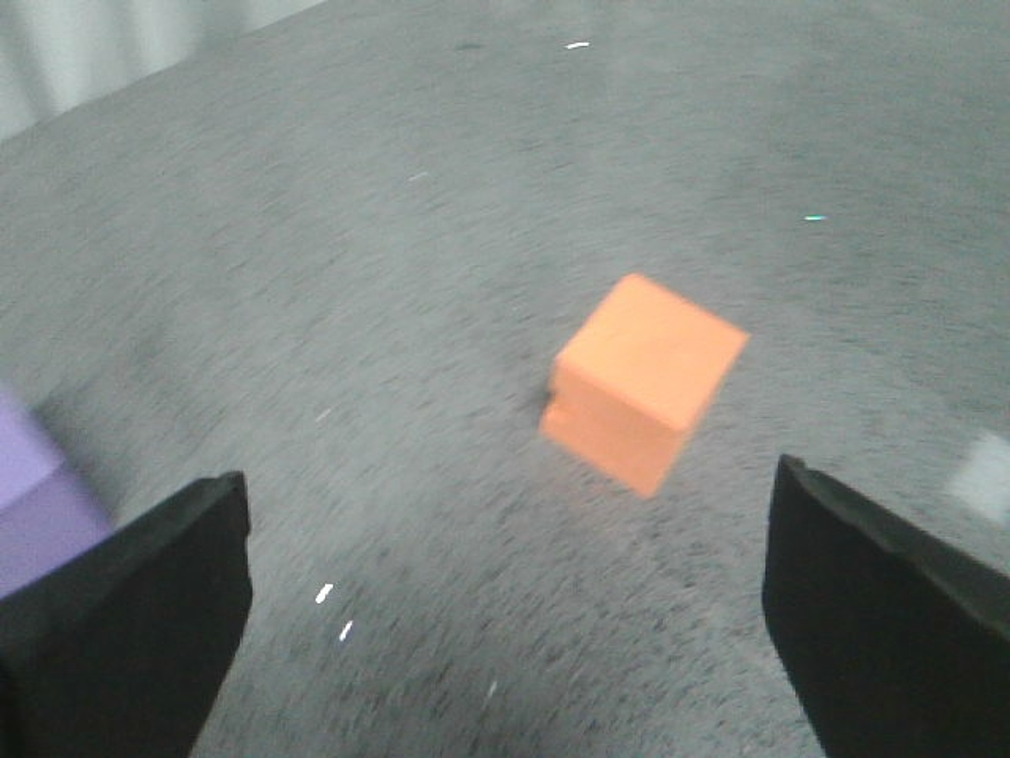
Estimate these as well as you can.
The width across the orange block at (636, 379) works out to 6.1 cm.
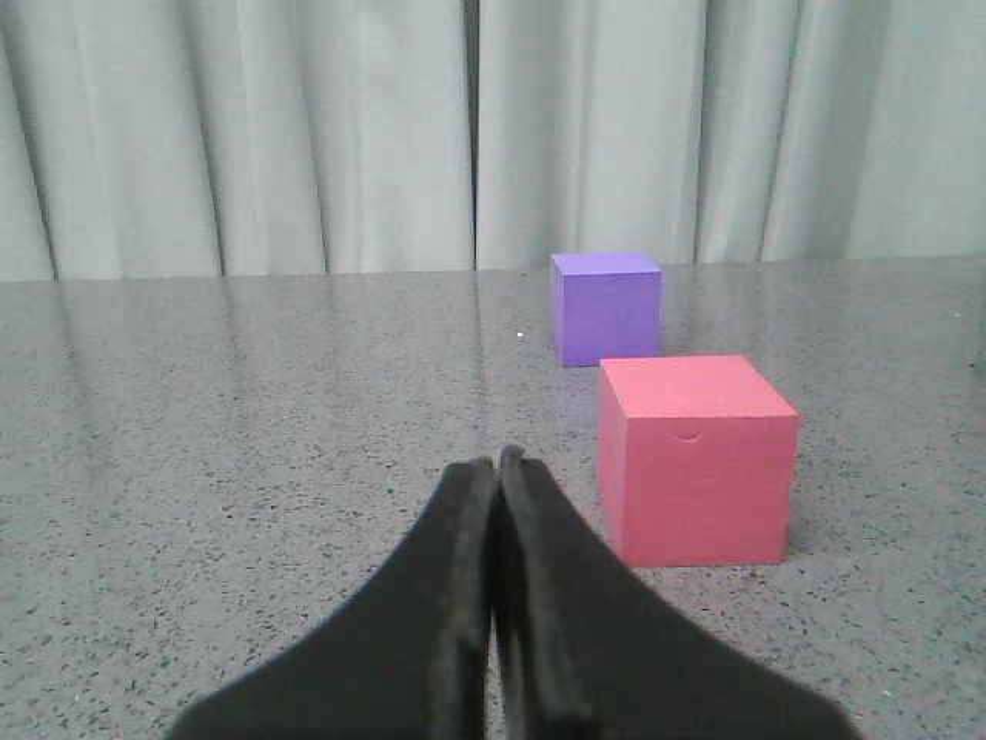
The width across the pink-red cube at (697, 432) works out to 7.5 cm.
